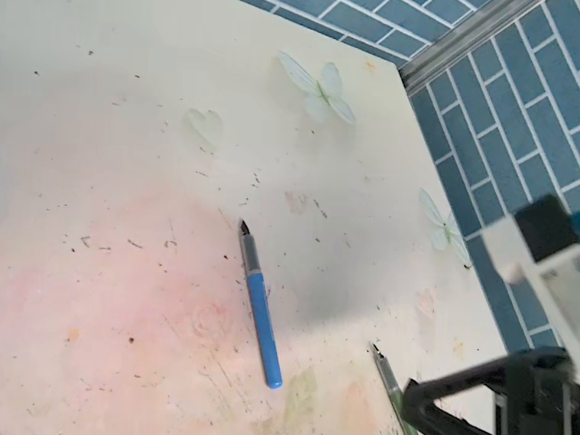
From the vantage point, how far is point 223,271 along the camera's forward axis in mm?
399

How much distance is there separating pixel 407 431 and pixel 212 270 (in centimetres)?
22.5

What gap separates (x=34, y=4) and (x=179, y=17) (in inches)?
4.69

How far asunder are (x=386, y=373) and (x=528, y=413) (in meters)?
0.265

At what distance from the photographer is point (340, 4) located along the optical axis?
2.010 ft

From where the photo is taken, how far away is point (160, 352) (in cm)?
34.4

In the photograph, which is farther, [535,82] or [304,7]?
[535,82]

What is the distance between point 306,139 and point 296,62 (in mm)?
95

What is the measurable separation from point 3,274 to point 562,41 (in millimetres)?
677

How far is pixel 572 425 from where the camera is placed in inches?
8.08

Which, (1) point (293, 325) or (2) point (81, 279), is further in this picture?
(1) point (293, 325)

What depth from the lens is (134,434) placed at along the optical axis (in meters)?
0.314

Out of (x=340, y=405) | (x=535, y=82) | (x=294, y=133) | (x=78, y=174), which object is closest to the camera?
(x=78, y=174)

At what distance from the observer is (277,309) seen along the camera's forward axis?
0.417 m

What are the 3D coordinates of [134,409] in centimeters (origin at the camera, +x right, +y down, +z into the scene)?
(-8.5, 10.3, 32.1)

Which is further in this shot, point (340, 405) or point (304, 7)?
point (304, 7)

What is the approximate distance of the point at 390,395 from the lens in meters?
0.461

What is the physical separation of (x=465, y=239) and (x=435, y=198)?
0.416 feet

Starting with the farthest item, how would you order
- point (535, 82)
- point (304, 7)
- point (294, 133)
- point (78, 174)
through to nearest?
point (535, 82)
point (304, 7)
point (294, 133)
point (78, 174)

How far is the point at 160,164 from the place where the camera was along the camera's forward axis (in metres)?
0.400

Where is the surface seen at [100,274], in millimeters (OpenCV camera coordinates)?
(-110, 32, 339)

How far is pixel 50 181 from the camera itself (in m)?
0.343

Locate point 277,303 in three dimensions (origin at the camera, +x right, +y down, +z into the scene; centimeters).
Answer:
(-0.6, 6.5, 41.9)
